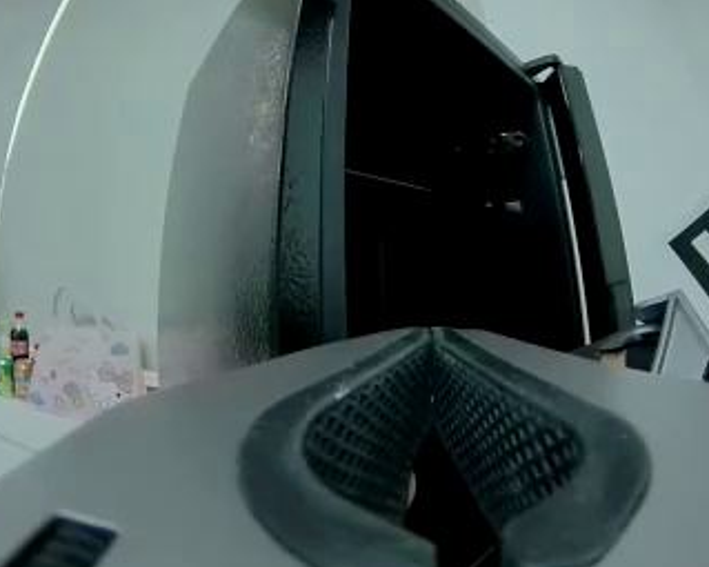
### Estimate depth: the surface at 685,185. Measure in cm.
84 centimeters.

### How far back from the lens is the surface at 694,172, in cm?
84 centimeters.

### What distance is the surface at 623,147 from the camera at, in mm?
829 millimeters.

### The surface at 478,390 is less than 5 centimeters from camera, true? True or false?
False.

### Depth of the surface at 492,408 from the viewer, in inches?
3 inches.

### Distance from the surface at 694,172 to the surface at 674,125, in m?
0.21 meters.

